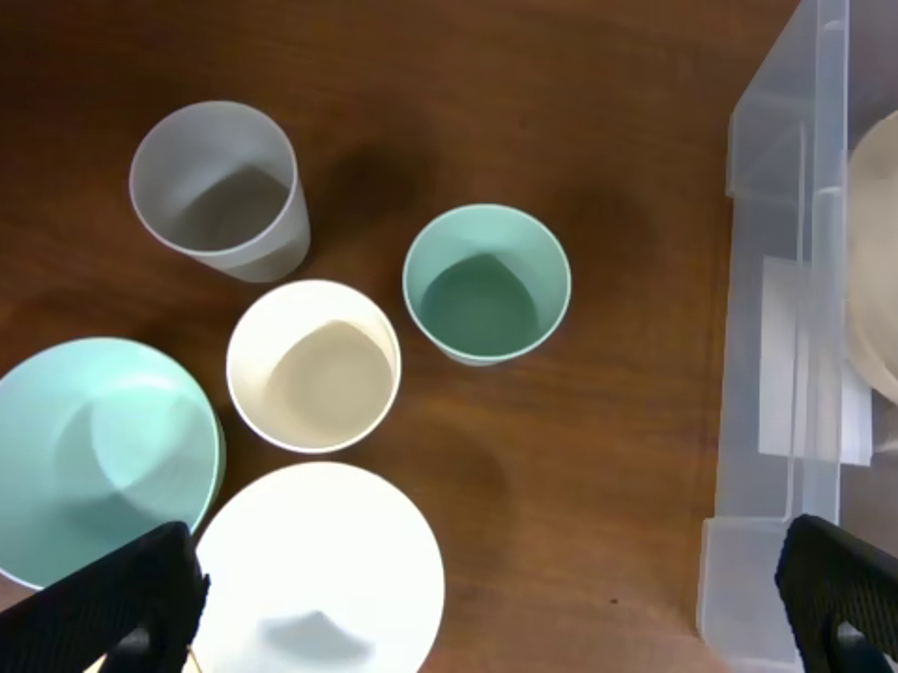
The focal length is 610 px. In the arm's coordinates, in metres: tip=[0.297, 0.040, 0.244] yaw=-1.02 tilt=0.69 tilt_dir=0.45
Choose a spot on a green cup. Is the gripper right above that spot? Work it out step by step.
Green cup: pixel (485, 262)
Going straight down, the gripper lands at: (459, 499)
Offset right in the picture: about 0.012 m
Offset up in the picture: about 0.134 m
Picture right, in the arm's axes = (cos(yaw), sin(yaw)) = (cos(-1.02), sin(-1.02)) = (0.523, -0.852)
Picture up, in the arm's axes = (-sin(yaw), cos(yaw)) = (0.852, 0.523)
Move = offset right * picture right + offset up * picture up = 0.012 * (0.523, -0.852) + 0.134 * (0.852, 0.523) = (0.120, 0.060) m
New position = tip + move = (0.297, 0.040) + (0.120, 0.060) = (0.417, 0.100) m
Length of the move = sqrt(0.120^2 + 0.060^2) = 0.134 m
Lined up (within 0.02 m)? 0.134 >= 0.02, so no
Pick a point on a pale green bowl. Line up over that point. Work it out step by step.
Pale green bowl: pixel (90, 460)
Going straight down, the gripper lands at: (459, 499)
Offset right in the picture: about -0.202 m
Offset up in the picture: about 0.019 m
Picture right, in the arm's axes = (cos(yaw), sin(yaw)) = (cos(-1.02), sin(-1.02)) = (0.523, -0.852)
Picture up, in the arm's axes = (-sin(yaw), cos(yaw)) = (0.852, 0.523)
Move = offset right * picture right + offset up * picture up = -0.202 * (0.523, -0.852) + 0.019 * (0.852, 0.523) = (-0.089, 0.182) m
New position = tip + move = (0.297, 0.040) + (-0.089, 0.182) = (0.208, 0.222) m
Length of the move = sqrt((-0.089)^2 + 0.182^2) = 0.203 m
Lined up before the move (within 0.02 m)? 0.203 >= 0.02, so no
